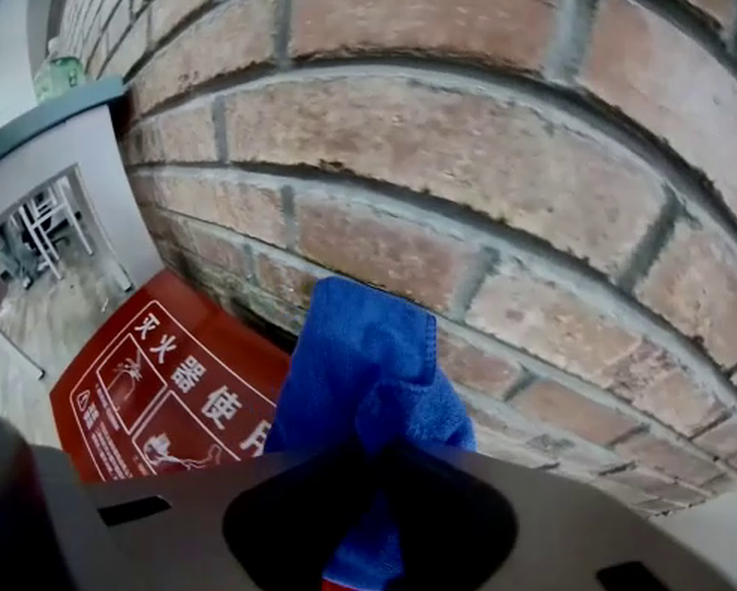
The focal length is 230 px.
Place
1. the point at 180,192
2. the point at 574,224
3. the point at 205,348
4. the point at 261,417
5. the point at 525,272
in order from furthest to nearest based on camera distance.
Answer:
the point at 180,192 > the point at 205,348 > the point at 261,417 > the point at 525,272 > the point at 574,224

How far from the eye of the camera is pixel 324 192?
4.80 inches

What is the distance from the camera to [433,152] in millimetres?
86

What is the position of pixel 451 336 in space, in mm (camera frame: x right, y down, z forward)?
(53, 26, 137)

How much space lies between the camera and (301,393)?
0.348 ft

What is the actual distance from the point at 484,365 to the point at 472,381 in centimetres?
2.3

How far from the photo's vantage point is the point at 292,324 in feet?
0.76

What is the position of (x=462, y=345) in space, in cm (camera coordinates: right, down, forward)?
(6.1, 3.2, 13.7)

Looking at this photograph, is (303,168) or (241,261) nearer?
(303,168)

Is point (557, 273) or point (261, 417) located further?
point (261, 417)

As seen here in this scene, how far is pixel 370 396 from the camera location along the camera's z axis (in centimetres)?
9.4

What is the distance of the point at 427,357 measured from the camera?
10.7 centimetres

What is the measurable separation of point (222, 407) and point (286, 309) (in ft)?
0.38

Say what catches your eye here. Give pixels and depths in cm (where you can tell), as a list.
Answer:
- red box [155,387]
- cloth [363,365]: 10.4 cm

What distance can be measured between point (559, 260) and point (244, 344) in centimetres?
18.9

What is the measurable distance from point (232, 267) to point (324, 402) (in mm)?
193

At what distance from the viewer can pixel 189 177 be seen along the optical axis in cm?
17.2

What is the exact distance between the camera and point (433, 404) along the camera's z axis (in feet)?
0.32
